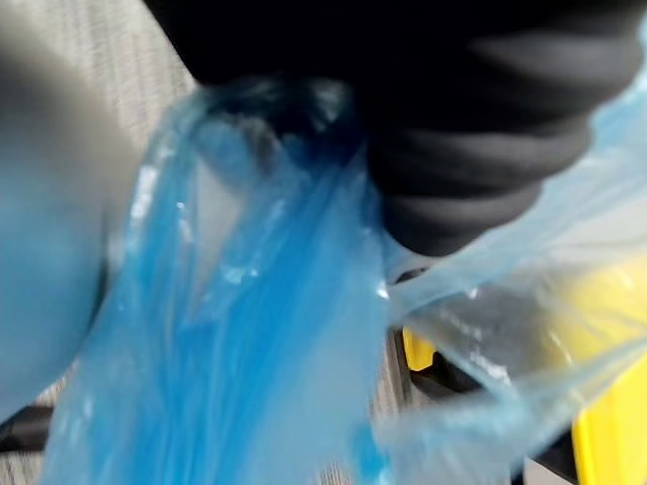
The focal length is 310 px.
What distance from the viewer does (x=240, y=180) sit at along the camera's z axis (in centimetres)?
10.3

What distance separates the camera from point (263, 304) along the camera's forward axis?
0.100 meters

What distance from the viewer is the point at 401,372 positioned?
72.6 cm

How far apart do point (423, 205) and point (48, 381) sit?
0.216m

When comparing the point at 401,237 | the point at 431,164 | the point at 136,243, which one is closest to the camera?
the point at 431,164

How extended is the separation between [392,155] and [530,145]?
2.4 centimetres

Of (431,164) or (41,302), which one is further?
(41,302)

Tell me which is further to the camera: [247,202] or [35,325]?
[35,325]

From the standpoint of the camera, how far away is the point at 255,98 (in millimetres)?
88

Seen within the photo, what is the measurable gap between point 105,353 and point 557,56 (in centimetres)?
17.1

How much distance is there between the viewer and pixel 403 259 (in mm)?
89

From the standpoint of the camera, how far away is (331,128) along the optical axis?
0.086m

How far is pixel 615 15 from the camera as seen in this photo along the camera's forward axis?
0.038 metres

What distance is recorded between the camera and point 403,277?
96 mm

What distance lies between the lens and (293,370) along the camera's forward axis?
0.097 metres

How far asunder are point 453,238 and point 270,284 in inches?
2.28

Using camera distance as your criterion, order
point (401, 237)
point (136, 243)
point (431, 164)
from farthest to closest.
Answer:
point (136, 243)
point (401, 237)
point (431, 164)

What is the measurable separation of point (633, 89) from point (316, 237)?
0.220 metres

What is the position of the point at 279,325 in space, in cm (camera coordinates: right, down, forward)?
(-1.4, 2.6, 9.7)

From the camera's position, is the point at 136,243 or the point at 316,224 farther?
the point at 136,243

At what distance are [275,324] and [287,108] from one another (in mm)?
64

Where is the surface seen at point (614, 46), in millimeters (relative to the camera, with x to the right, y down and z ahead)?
(38, -26, 39)

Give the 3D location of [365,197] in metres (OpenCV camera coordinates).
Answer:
(0.012, -0.013, 0.086)
